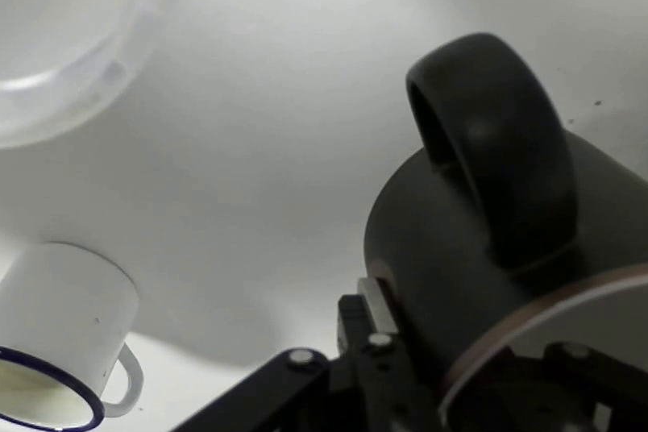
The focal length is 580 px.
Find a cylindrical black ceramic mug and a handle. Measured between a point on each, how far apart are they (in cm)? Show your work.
Cylindrical black ceramic mug: pixel (533, 251), depth ≈ 11.6 cm
Handle: pixel (490, 130), depth ≈ 10.9 cm
Offset in the image plane ≈ 2.5 cm
Depth offset = 11.6 - 10.9 = 0.7 cm
Total distance = sqrt(offset in the image plane^2 + depth offset^2) = sqrt(2.5^2 + 0.7^2) = 2.6 cm
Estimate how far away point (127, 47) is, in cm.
23.5
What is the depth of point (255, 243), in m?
0.306
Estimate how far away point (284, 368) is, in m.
0.116
